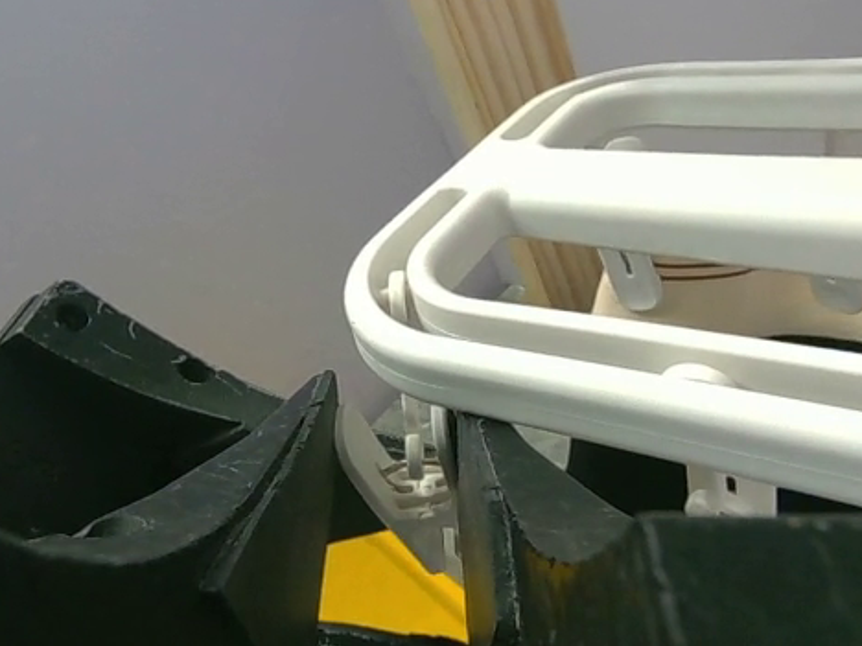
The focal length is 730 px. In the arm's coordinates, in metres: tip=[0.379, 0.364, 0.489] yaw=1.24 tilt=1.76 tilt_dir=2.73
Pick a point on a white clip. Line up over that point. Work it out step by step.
White clip: pixel (404, 470)
Where the gripper would land: (395, 397)
Error right in the picture ≈ -0.007 m
Error up in the picture ≈ 0.000 m
Picture right, in the arm's axes = (cos(yaw), sin(yaw)) = (cos(1.24), sin(1.24)) = (0.325, 0.946)
Picture up, in the arm's axes = (-sin(yaw), cos(yaw)) = (-0.946, 0.325)
Move = error right × picture right + error up × picture up = -0.007 × (0.325, 0.946) + 0.000 × (-0.946, 0.325) = (-0.002, -0.007) m
Target = tip + move = (0.379, 0.364) + (-0.002, -0.007) = (0.377, 0.357) m
Distance to move = √((-0.002)² + (-0.007)²) = 0.007 m
Lined up already (within 0.02 m)? 0.007 < 0.02, so yes
